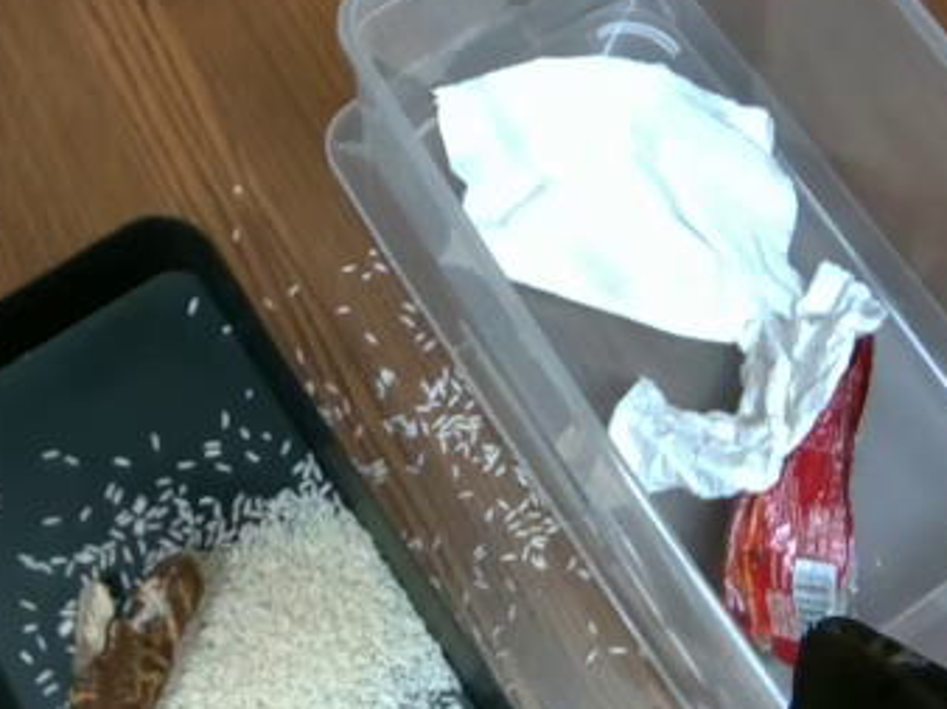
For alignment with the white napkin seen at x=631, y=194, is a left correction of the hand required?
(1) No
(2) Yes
1
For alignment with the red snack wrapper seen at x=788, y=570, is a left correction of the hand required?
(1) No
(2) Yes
1
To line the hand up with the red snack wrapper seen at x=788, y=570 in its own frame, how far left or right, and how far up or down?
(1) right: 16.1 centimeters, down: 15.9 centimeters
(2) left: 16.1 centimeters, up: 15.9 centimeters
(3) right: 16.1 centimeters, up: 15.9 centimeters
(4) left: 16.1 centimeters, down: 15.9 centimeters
1
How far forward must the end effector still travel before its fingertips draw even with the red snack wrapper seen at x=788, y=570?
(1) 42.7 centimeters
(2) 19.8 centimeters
2
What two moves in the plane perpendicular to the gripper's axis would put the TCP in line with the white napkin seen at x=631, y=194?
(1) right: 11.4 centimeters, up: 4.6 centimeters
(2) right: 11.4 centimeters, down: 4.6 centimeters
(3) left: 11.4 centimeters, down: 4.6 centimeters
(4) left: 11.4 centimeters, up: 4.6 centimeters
2
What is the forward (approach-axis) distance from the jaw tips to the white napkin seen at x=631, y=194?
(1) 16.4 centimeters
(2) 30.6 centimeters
2
